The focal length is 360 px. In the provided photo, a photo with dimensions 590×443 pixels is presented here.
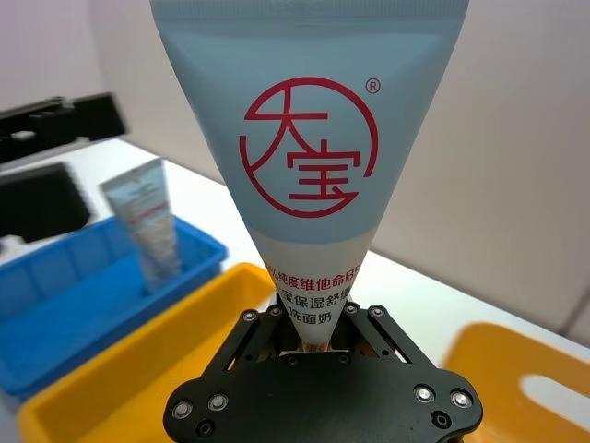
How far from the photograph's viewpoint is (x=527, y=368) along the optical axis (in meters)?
0.30

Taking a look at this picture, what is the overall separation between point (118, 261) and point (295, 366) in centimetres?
46.5

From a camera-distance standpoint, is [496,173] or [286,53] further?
[496,173]

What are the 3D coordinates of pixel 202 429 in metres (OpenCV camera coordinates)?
(-0.027, 0.061, 0.105)

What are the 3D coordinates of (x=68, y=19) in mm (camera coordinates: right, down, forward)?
(-462, -408, 728)

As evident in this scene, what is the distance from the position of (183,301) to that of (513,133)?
0.39 m

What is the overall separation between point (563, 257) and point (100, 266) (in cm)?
57.9

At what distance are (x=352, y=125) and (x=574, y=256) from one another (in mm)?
440

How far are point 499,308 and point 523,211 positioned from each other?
6.02 inches

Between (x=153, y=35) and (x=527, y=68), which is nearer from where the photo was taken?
(x=527, y=68)

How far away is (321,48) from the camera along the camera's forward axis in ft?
0.24

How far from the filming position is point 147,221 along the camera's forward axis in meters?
0.40

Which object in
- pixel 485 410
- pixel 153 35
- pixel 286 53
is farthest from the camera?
pixel 153 35

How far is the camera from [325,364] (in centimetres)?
12.2

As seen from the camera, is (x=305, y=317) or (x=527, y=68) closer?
(x=305, y=317)

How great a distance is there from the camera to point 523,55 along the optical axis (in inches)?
13.43

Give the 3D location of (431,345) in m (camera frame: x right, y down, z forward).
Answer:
(0.159, 0.147, 0.424)

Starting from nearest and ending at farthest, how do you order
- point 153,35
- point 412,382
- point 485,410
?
1. point 412,382
2. point 485,410
3. point 153,35

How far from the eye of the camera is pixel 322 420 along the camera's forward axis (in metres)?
0.10

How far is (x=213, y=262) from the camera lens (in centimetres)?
42.4

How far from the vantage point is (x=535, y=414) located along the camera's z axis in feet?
1.02

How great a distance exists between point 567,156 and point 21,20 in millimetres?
906

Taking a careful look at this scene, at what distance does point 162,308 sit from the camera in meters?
0.39
